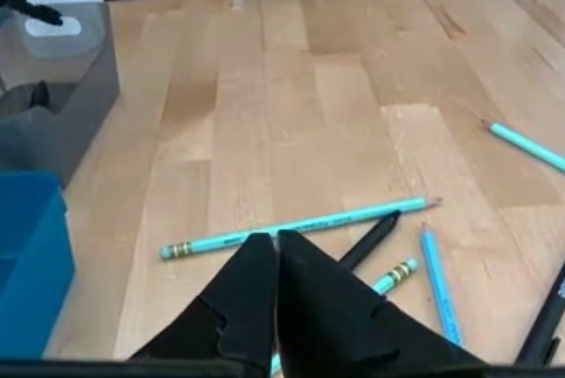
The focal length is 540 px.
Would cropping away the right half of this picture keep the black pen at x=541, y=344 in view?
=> no
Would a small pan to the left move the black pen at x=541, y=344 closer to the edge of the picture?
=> yes
